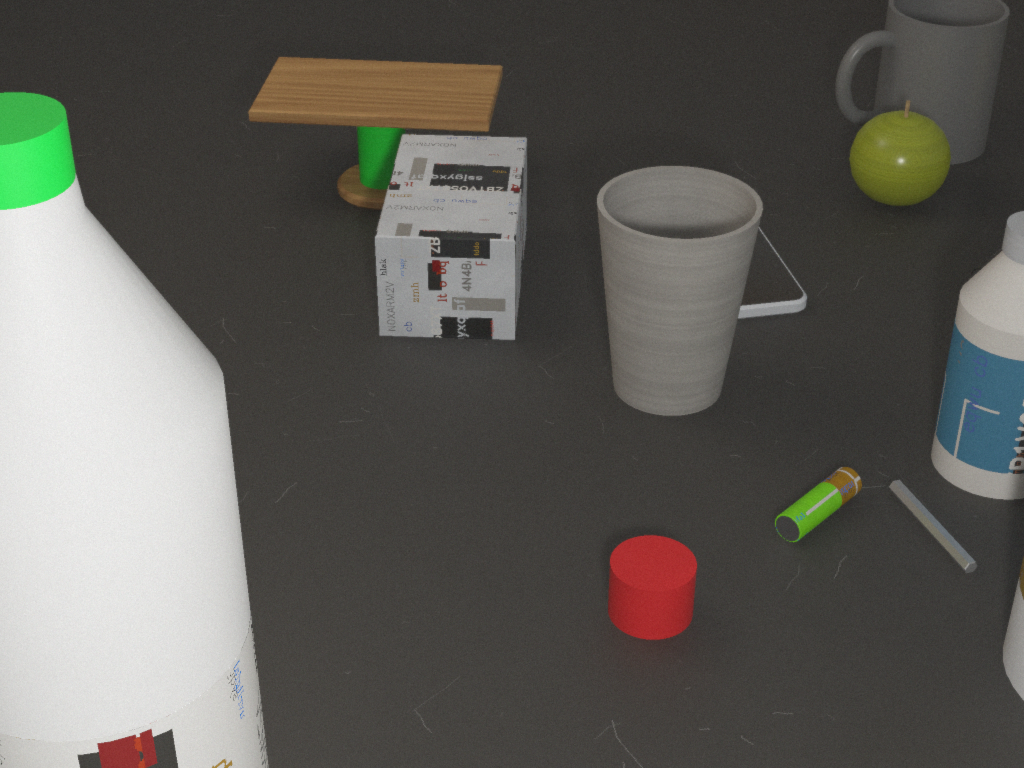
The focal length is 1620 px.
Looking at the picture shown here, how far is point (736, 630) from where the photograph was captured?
0.69 m

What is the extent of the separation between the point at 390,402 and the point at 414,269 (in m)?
0.08

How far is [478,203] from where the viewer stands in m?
0.88

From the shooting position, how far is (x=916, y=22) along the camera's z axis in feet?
3.34

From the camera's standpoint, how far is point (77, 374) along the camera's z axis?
38.1cm

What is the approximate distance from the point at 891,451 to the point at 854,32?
55.7 cm

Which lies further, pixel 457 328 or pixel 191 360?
pixel 457 328

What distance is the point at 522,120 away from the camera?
1117mm

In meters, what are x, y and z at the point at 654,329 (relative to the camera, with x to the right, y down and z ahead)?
(0.069, -0.026, 0.787)

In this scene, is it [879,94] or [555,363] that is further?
[879,94]

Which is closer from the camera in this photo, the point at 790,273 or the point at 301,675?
the point at 301,675

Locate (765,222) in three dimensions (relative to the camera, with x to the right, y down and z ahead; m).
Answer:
(0.155, -0.099, 0.993)

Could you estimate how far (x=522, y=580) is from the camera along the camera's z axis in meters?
0.71

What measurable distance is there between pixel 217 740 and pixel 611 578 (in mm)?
263

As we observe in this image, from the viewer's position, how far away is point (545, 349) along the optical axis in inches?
34.32

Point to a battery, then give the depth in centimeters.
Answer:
(818, 504), 73.8 centimeters

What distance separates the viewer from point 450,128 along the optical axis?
95.5cm

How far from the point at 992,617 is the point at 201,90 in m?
0.70

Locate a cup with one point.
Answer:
(674, 281)
